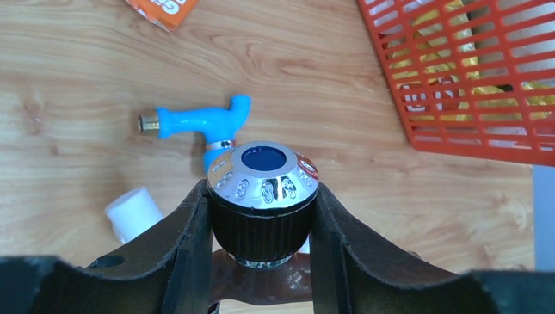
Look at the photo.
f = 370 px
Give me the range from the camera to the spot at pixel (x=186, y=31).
Approximately 13.7 inches.
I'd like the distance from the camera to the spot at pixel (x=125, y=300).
About 1.9 inches.
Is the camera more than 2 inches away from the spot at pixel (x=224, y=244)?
Yes.
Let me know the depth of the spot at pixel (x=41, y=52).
It's 11.2 inches away.
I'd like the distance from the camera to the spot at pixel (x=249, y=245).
Roughly 4.9 inches.
